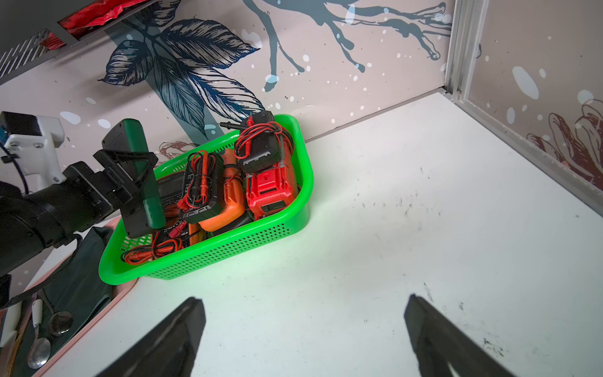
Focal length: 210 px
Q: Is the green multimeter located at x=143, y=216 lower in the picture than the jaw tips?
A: no
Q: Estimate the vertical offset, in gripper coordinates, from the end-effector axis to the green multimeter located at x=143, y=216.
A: down 9 cm
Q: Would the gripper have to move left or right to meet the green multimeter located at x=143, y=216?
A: left
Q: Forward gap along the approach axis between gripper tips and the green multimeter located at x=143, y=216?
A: approx. 19 cm
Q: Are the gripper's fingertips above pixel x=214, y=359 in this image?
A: yes
